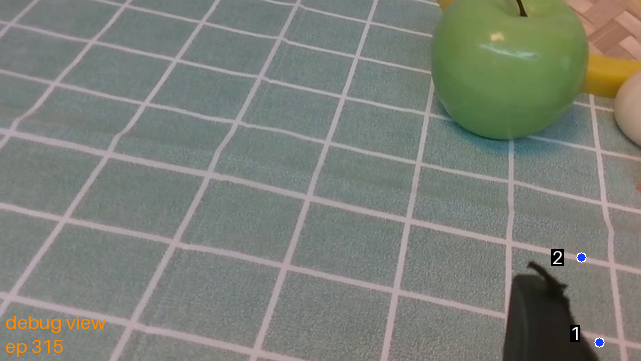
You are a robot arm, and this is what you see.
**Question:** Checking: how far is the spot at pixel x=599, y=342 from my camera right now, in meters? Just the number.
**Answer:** 0.246

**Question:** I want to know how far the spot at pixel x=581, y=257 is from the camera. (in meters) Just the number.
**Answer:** 0.275

